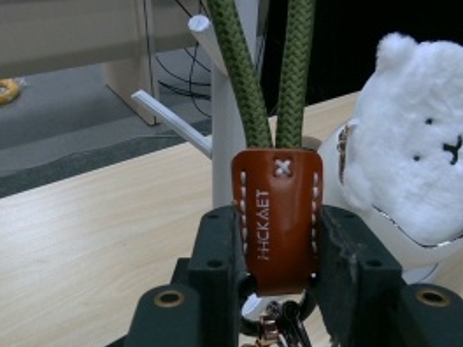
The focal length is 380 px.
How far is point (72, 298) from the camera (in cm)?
29.1
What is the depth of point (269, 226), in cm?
9.2
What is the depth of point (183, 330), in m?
0.061
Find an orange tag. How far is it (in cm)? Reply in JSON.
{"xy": [276, 174], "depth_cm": 8.9}
